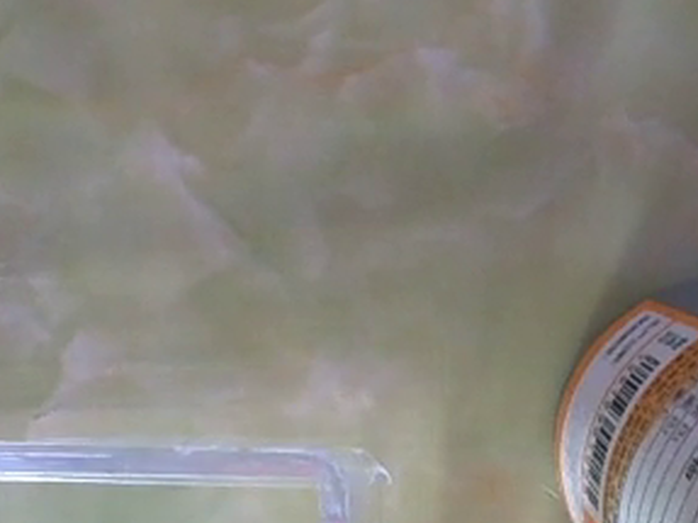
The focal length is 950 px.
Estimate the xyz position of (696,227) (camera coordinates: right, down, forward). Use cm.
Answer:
(5.5, -0.6, 15.2)

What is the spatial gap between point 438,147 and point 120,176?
5.2cm

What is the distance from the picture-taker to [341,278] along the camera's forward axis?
0.154 metres

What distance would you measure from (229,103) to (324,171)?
1.9 cm

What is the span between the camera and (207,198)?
0.504 feet

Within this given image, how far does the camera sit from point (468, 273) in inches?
6.05

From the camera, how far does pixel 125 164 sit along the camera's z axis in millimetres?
154

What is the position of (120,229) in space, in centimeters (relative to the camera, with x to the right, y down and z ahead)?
(-3.7, -0.5, 15.4)

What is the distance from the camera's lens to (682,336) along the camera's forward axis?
127 millimetres

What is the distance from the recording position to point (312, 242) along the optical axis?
154 mm

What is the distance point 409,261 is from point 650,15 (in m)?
0.055

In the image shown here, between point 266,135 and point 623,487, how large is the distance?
7.6 centimetres

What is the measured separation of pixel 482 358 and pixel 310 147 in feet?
0.144

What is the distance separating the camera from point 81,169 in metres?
0.154

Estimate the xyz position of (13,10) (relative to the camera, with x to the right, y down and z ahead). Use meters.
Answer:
(-0.055, -0.041, 0.152)

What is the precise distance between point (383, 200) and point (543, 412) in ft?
0.140

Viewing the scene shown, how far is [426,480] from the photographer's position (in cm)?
15.6

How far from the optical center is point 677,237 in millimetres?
153
